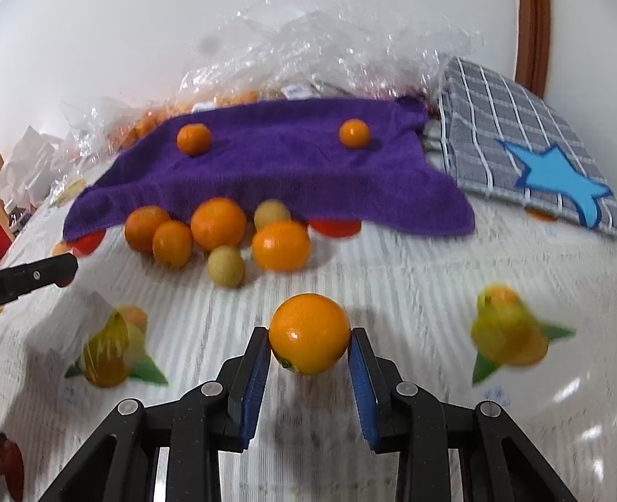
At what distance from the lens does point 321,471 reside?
9.5 cm

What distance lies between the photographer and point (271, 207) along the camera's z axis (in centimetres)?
19.3

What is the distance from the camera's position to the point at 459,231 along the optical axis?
0.184 metres

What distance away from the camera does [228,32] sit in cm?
36.9

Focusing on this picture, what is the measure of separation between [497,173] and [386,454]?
0.785ft

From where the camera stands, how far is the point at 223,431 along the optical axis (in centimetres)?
6.0

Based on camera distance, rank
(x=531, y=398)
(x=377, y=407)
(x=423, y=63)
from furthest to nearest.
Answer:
(x=423, y=63), (x=531, y=398), (x=377, y=407)

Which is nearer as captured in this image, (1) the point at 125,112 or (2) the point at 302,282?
(2) the point at 302,282

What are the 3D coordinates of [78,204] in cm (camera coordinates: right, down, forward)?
(-24.6, -5.3, 22.5)

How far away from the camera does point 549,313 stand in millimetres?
132

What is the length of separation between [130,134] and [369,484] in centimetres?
55.0

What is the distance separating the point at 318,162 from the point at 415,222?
0.118 meters

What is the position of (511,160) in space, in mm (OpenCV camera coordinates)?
(213, -98, 231)

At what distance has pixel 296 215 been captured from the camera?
0.212 metres

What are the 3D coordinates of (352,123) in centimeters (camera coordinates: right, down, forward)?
(4.5, -13.2, 27.0)

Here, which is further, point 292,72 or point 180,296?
point 292,72

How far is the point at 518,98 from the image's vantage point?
0.295m

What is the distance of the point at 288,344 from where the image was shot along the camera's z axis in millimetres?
102

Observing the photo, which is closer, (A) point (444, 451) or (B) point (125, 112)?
(A) point (444, 451)

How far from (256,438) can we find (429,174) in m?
0.190

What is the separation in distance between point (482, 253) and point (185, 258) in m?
0.209

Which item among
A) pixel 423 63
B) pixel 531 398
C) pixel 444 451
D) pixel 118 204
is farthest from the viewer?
pixel 423 63

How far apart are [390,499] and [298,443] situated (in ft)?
0.163
